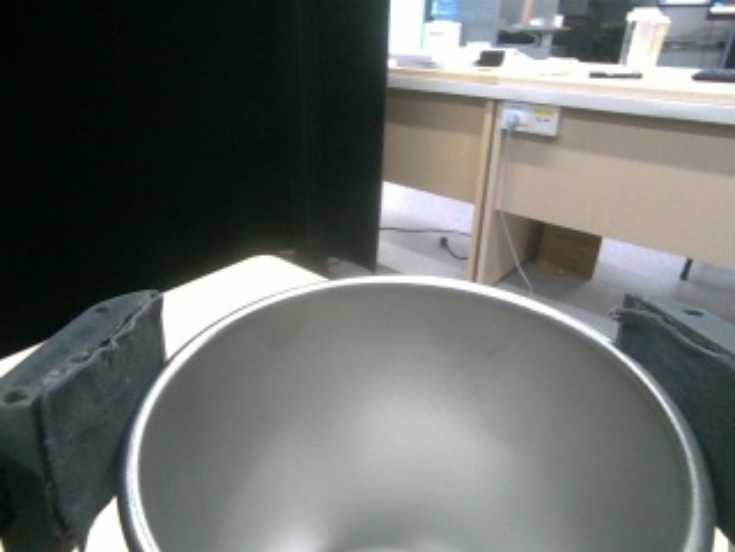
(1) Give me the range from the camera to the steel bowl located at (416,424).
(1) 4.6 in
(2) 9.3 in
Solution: 1
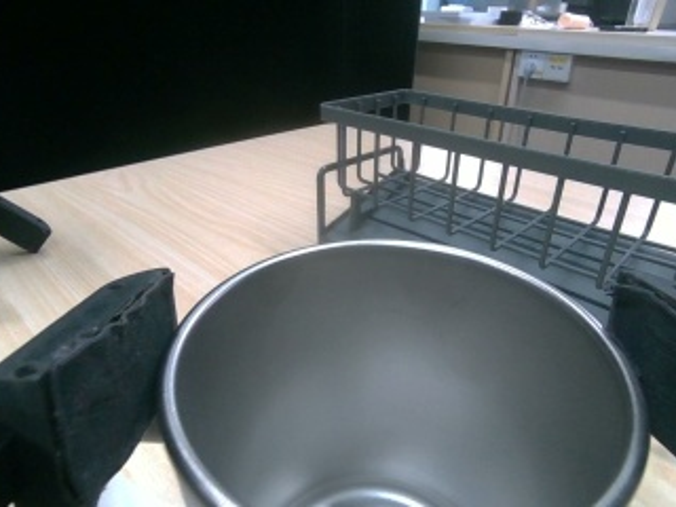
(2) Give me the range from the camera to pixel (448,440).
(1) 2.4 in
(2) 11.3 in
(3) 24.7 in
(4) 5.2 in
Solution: 4
